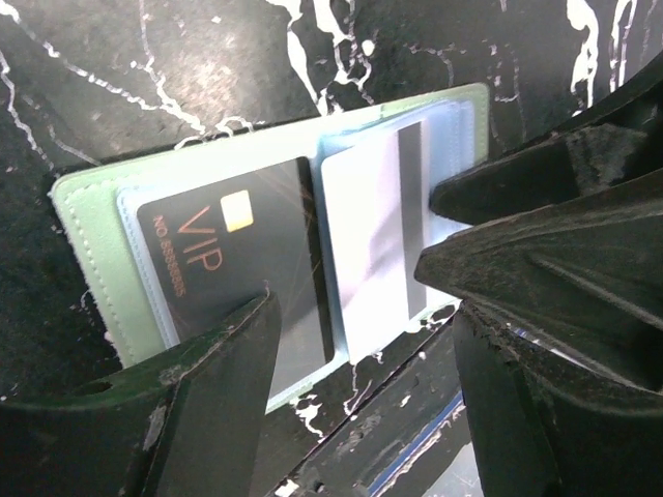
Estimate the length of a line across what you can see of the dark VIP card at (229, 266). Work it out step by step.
Physical size ≈ 5.3 cm
Edge pixels: (158, 276), (320, 255)
Apparent size = √((320 - 158)² + (276 - 255)²) = 163 px
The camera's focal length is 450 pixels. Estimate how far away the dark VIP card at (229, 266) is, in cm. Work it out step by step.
Distance from the camera = focal length × physical size / apparent size = 450 × 5.3 / 163 = 14.6 cm
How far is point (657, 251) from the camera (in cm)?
11.9
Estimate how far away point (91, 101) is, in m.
0.105
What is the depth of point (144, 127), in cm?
11.5
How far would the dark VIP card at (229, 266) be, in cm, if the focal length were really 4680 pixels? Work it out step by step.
Distance from the camera = focal length × physical size / apparent size = 4680 × 5.3 / 163 = 152.2 cm
